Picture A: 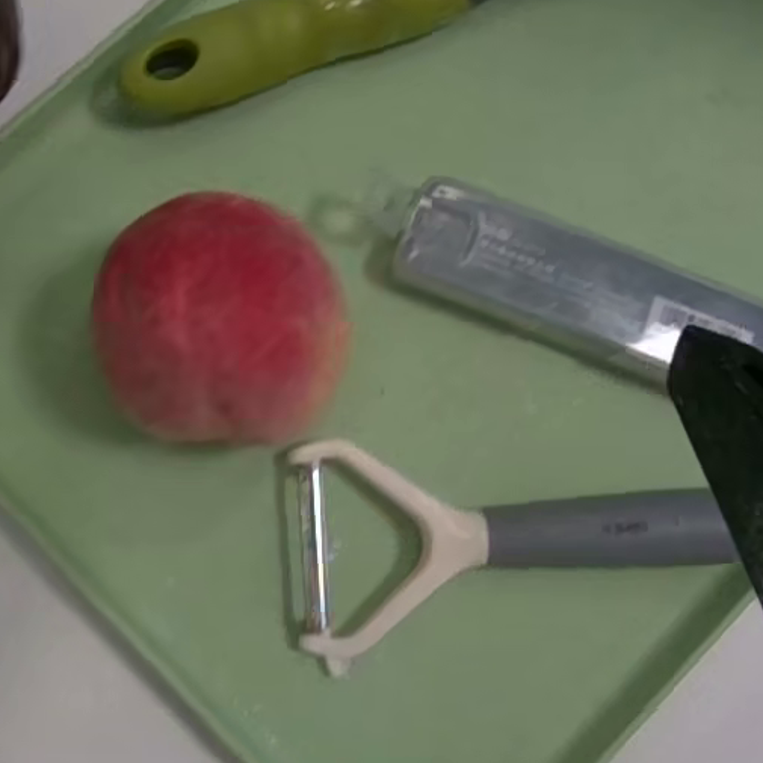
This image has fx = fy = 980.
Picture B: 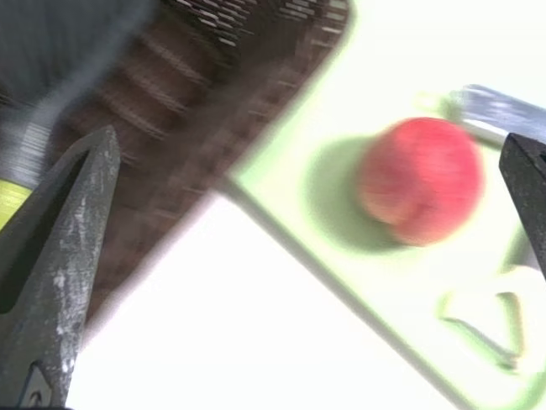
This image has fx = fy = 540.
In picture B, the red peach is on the right.
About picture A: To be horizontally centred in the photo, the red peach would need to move right.
